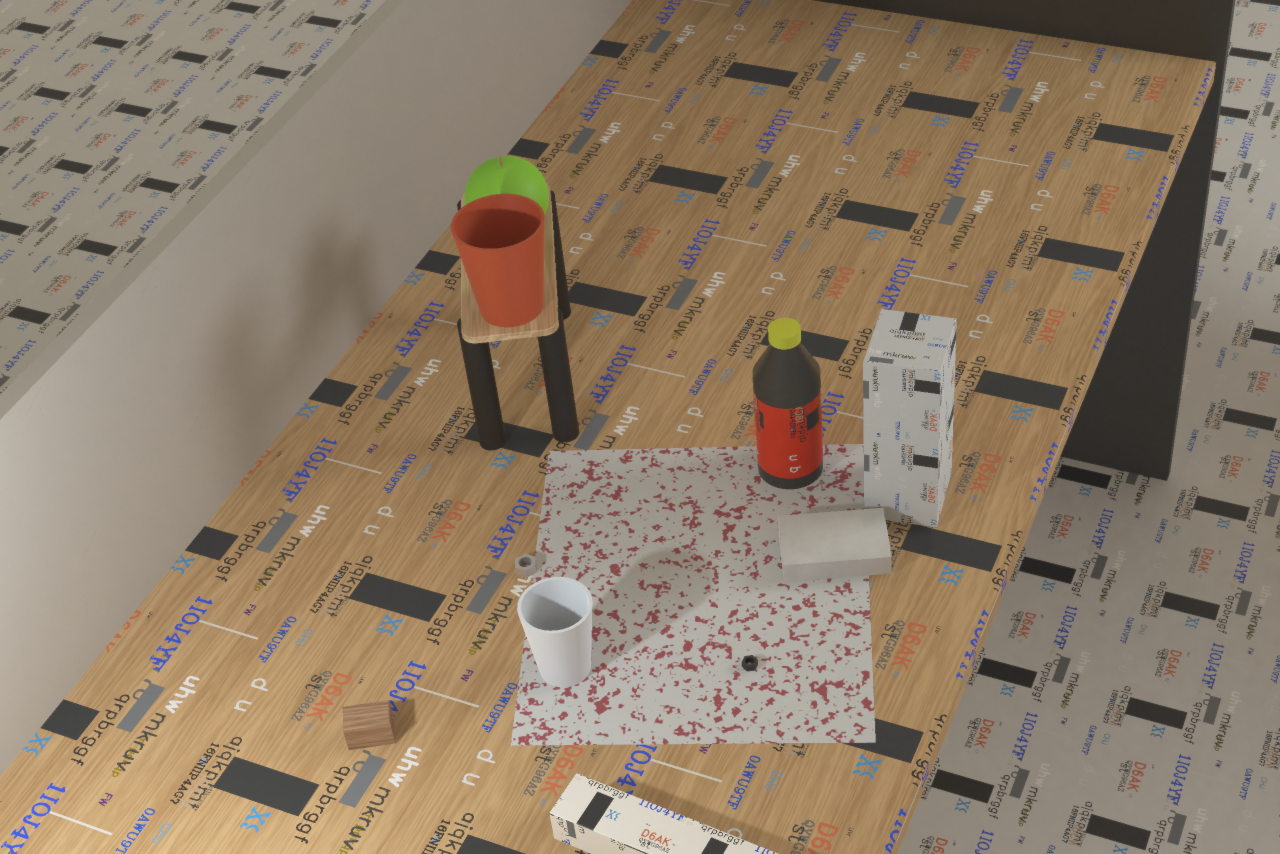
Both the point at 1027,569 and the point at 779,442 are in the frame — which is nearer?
the point at 779,442

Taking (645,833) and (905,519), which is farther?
(905,519)

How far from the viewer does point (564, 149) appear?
7.721 ft

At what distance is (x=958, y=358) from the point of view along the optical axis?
2015mm

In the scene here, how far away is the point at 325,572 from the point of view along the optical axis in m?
1.866

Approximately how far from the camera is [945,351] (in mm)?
1728

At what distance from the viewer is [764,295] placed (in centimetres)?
211.7

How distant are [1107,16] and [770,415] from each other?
0.870 m

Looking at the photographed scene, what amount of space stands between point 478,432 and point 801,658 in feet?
1.411

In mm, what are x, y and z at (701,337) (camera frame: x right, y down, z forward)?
(65, -95, 2075)

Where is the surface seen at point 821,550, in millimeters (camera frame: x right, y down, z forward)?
(167, 114, 1800)

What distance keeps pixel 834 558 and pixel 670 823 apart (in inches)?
13.04

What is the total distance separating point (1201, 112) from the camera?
2.427 meters

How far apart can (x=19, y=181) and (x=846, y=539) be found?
7.810 feet

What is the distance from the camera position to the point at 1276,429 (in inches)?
114.53

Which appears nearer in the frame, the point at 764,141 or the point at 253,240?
the point at 253,240

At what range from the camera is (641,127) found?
2374mm
